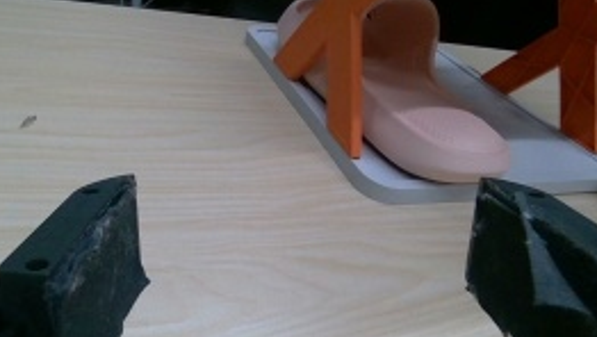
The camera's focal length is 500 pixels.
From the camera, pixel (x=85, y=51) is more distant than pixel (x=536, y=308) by 294 mm.
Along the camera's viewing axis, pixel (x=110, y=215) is 83 mm out.
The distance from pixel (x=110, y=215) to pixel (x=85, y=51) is 337 mm.
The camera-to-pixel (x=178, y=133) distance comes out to 312 mm.
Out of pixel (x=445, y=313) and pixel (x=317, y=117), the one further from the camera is pixel (x=317, y=117).
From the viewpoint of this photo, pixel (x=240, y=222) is 258 mm away.
